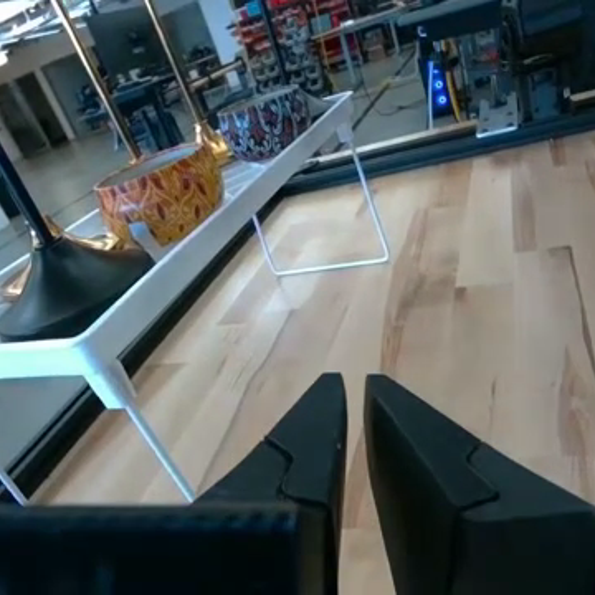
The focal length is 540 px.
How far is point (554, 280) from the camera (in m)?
0.404
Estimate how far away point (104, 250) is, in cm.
22.8
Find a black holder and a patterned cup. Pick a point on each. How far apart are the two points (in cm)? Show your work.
Black holder: pixel (81, 278), depth ≈ 21.2 cm
Patterned cup: pixel (162, 192), depth ≈ 25.0 cm
Difference in the image plane ≈ 4.7 cm
Depth difference = 25.0 - 21.2 = 3.8 cm
Distance = √(difference in the image plane² + depth difference²) = √(4.7² + 3.8²) = 6.0 cm
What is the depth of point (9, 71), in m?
3.837
